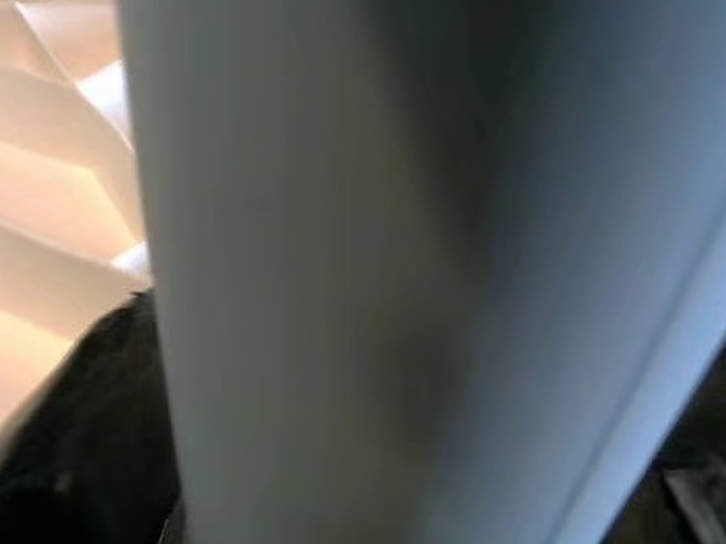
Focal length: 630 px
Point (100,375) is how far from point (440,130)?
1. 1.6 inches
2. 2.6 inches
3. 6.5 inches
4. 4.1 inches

1

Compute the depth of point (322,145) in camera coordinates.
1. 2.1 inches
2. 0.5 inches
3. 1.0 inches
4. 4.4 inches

1

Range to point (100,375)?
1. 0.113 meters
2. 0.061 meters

2

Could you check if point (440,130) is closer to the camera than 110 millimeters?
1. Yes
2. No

1

